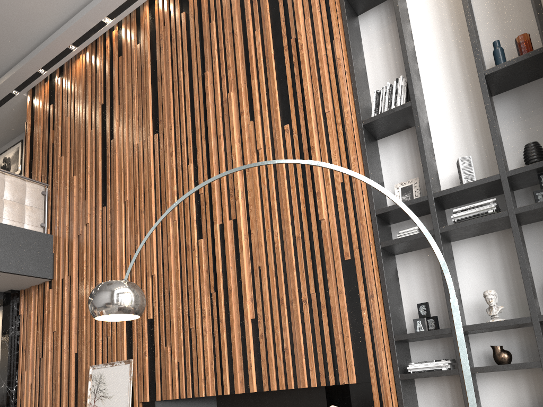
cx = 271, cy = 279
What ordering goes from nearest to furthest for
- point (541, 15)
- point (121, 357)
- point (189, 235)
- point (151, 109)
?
1. point (541, 15)
2. point (189, 235)
3. point (121, 357)
4. point (151, 109)

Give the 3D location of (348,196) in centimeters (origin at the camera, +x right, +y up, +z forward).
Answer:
(62, 66, 374)

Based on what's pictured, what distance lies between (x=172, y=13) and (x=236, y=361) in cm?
412

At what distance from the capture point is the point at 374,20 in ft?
14.5

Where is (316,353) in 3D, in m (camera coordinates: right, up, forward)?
(0.36, -0.60, 3.72)

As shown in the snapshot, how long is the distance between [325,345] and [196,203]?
207 cm

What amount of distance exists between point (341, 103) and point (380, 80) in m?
0.66

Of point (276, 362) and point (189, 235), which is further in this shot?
point (189, 235)

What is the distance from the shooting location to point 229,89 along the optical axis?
4.69 metres

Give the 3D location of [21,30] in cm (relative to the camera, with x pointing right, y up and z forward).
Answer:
(-334, 332, 620)

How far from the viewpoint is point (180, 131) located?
16.5ft

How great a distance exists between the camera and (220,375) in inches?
166

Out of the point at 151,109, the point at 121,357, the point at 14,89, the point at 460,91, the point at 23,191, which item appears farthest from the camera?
the point at 14,89

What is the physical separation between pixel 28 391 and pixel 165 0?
509 centimetres

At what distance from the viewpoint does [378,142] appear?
4218mm

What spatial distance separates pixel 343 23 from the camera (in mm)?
4211

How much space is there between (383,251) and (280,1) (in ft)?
8.79

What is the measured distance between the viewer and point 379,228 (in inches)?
149

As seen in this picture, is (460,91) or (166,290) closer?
(460,91)

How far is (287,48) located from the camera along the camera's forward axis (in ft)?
14.2

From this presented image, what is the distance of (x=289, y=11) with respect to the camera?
4410mm

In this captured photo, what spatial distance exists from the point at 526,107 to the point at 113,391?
4635 mm

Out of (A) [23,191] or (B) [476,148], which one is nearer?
(B) [476,148]
